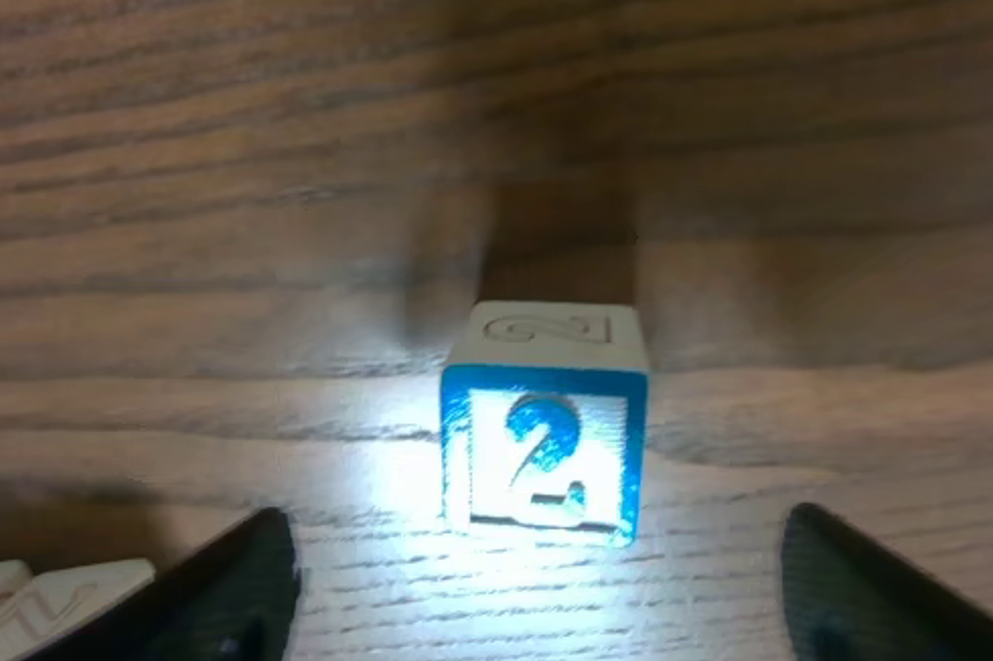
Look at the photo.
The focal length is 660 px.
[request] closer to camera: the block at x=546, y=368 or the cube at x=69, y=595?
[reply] The block.
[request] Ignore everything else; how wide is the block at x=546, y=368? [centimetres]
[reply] 2.9 cm.
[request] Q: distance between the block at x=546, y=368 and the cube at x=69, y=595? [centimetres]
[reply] 12.1 cm.
